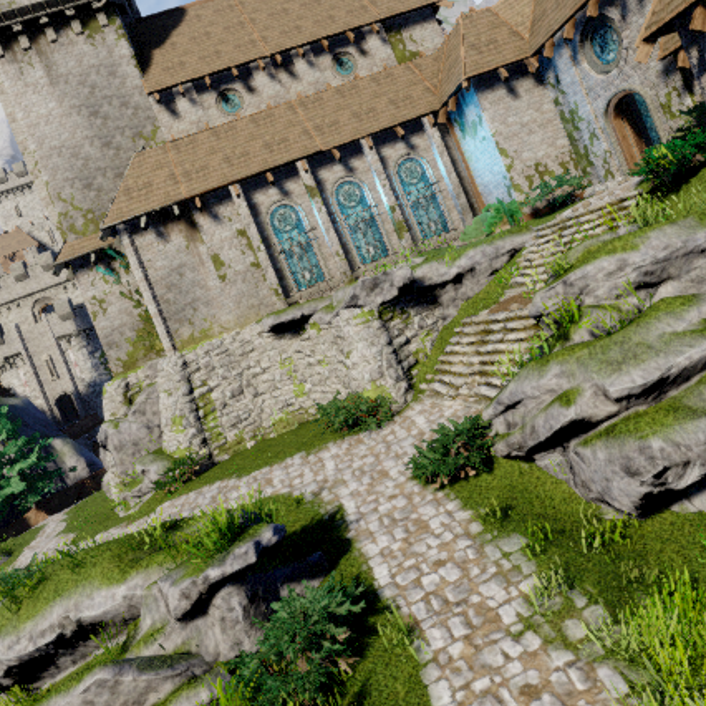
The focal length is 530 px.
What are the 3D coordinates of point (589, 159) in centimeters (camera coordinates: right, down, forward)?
(922, -764, 2019)

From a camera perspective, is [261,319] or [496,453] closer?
[496,453]

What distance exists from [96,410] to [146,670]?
51412mm

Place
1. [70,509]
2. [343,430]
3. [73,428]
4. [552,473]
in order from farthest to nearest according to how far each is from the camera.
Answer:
1. [73,428]
2. [70,509]
3. [343,430]
4. [552,473]

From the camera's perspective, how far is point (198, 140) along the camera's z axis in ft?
73.3

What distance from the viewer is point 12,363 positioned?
52.2 meters

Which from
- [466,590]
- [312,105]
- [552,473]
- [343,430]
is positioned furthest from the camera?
[312,105]

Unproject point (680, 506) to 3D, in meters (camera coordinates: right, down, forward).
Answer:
(4.97, 2.26, 8.52)

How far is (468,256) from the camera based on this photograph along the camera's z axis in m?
18.2

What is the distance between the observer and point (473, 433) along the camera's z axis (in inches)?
472

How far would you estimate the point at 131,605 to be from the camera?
33.5 ft

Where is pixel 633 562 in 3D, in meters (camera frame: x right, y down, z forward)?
(3.94, 2.88, 7.96)

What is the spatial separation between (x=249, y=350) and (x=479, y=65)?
47.4ft

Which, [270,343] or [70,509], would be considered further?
[70,509]

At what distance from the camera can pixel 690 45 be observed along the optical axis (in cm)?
1130

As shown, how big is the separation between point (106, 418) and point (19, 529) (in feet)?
49.5

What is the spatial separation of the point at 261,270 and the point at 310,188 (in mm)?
4074

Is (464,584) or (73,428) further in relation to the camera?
(73,428)

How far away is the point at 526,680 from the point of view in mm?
6530

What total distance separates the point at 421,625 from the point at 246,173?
18.2 meters

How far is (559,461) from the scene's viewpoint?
1002 centimetres

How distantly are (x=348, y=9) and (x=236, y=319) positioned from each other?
55.9 feet

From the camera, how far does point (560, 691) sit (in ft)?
20.5
